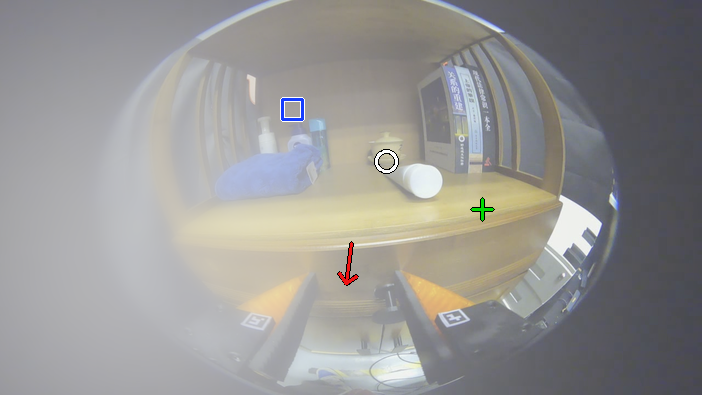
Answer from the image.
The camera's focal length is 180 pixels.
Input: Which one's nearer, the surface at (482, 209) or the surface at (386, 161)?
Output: the surface at (482, 209)
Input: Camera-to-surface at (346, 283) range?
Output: 14.0 centimetres
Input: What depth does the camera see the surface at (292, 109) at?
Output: 40.2 centimetres
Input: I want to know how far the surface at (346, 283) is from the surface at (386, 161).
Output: 31.4 centimetres
